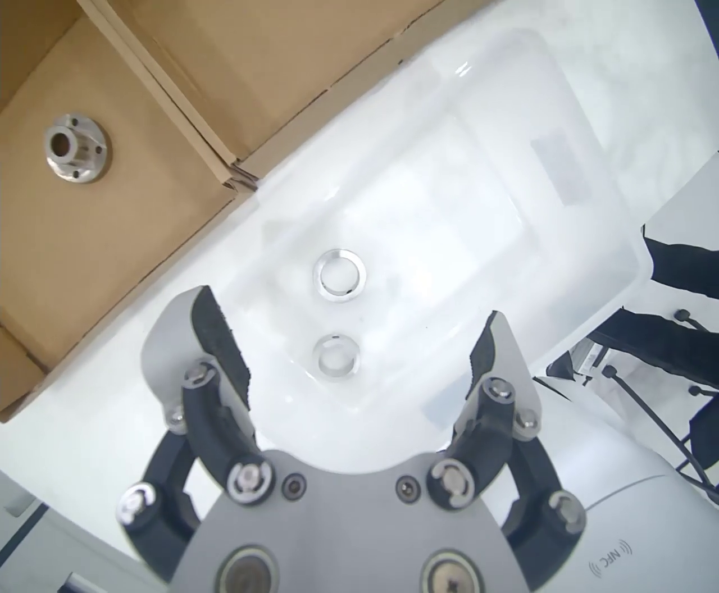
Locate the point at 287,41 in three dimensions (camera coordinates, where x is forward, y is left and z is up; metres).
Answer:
(0.205, 0.051, 0.209)

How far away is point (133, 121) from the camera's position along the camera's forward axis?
0.21 meters

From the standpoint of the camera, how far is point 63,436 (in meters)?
0.29

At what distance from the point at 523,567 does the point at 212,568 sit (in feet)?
0.21

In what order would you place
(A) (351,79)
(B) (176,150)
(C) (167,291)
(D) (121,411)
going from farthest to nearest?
(D) (121,411) > (C) (167,291) > (B) (176,150) > (A) (351,79)

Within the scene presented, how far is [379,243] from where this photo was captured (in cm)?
25.7

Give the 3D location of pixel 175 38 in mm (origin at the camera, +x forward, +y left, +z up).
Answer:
(198, 142, 212)

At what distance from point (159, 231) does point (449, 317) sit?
0.29 metres

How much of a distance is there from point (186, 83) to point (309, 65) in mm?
99

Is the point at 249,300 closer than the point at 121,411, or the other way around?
the point at 249,300

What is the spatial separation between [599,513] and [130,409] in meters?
0.47

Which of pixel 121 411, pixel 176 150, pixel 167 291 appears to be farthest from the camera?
pixel 121 411

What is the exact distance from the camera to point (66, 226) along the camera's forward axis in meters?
0.23

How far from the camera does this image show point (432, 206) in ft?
0.83

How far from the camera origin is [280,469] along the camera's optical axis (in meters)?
0.06

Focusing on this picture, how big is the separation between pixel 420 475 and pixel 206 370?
0.204ft

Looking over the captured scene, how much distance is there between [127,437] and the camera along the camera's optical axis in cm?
29.4

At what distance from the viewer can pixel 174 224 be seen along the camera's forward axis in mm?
234

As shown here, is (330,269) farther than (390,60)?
Yes

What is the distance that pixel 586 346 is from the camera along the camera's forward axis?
118.7 cm

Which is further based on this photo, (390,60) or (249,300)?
(249,300)

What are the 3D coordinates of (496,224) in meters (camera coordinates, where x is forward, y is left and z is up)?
(0.261, -0.144, 0.075)

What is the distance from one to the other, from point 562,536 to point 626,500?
0.28 m
